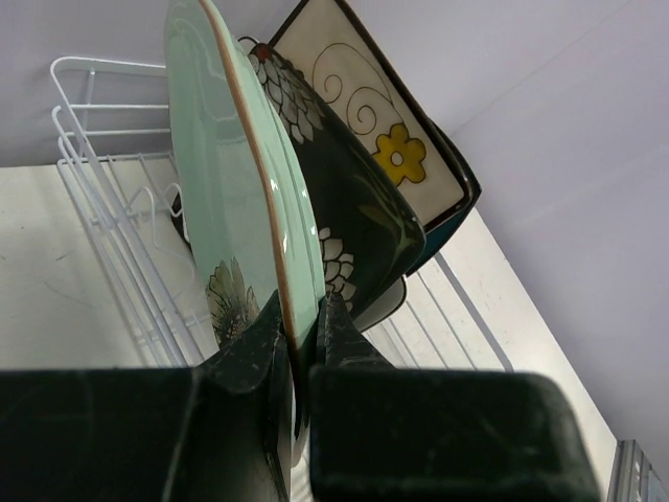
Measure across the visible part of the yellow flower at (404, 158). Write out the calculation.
Physical size ≈ 4.6 cm
Opposite edges: (386, 135), (422, 180)
Size in pixels = sqrt((422 - 386)^2 + (180 - 135)^2) = 58 px
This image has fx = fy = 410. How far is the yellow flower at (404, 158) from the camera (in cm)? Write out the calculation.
Depth = focal length * physical size / size in pixels = 410 * 4.6 / 58 = 32.5 cm
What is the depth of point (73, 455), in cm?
3.1
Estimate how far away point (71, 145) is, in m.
0.33
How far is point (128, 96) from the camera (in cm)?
33.6
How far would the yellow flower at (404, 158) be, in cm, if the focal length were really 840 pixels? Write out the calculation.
Depth = focal length * physical size / size in pixels = 840 * 4.6 / 58 = 66.6 cm
